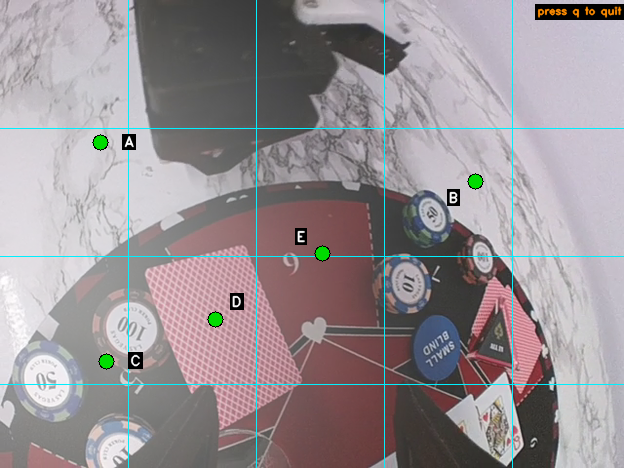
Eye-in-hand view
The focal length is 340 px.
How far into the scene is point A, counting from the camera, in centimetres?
18.4
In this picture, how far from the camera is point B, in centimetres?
30.9
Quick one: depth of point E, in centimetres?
21.5
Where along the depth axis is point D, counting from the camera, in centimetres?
16.7
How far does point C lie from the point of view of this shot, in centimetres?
14.7
